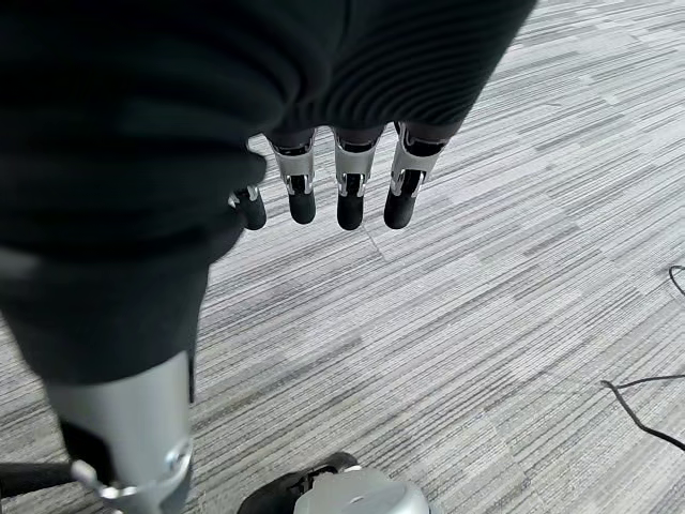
Operator: Note to self: check how much farther the spot at pixel <484, 361> is from the camera than the spot at pixel <308, 166>. Tell me briefly.
Robot: Estimated 43.1 centimeters.
Operator: Note to self: check how much farther the spot at pixel <565, 109> is from the camera than the spot at pixel <37, 421>. Tell me briefly.
Robot: Estimated 41.3 centimeters.
Operator: Note to self: check how much farther the spot at pixel <376, 344> is from the camera than the spot at pixel <198, 449>. Tell me briefly.
Robot: Estimated 8.8 centimeters.
